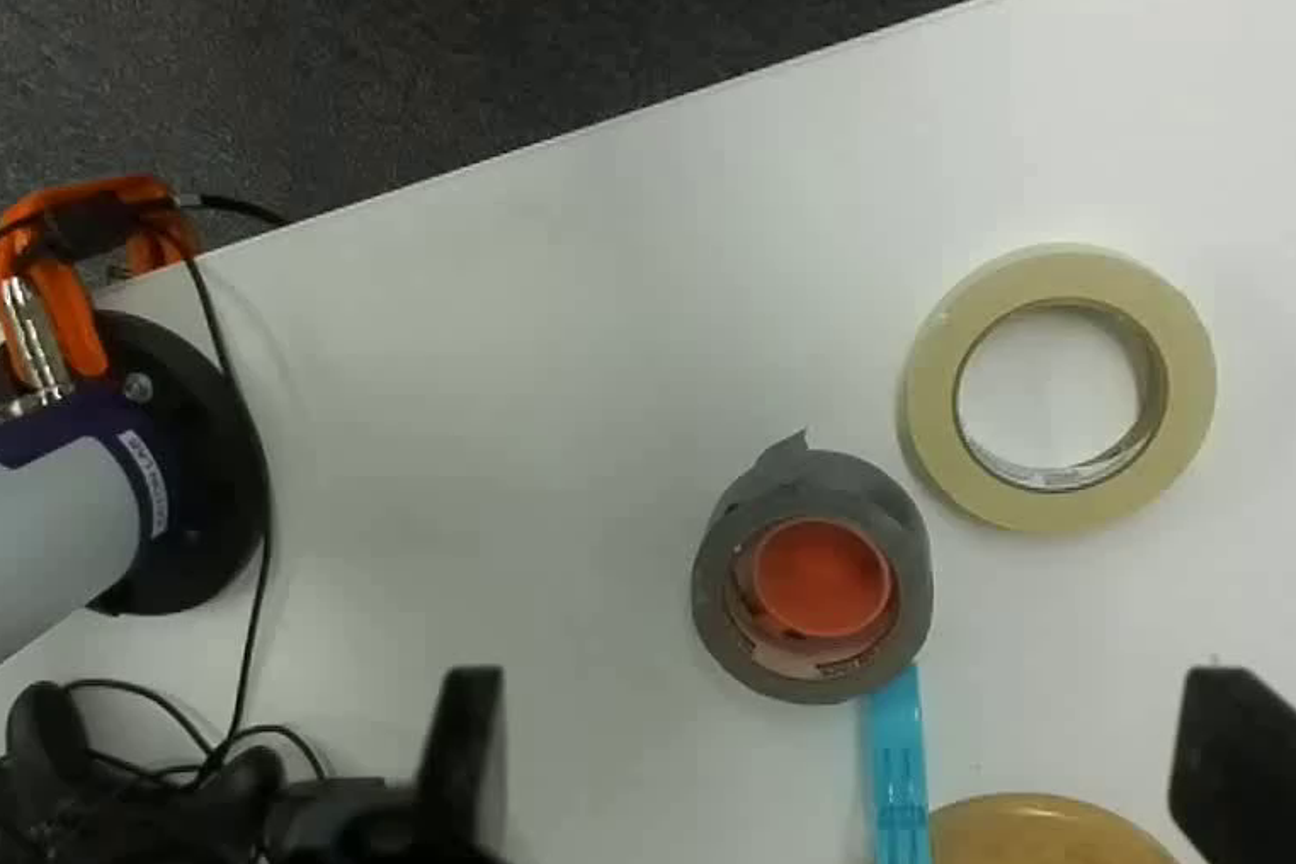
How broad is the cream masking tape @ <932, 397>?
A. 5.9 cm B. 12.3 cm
B. 12.3 cm
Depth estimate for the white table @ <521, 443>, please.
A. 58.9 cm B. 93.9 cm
A. 58.9 cm
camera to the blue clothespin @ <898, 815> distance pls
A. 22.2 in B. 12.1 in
A. 22.2 in
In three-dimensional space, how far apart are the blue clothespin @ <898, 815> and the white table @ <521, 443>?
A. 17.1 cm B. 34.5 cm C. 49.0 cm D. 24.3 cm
D. 24.3 cm
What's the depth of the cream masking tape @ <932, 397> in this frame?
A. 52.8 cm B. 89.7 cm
A. 52.8 cm
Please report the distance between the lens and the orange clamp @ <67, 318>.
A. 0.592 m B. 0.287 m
A. 0.592 m
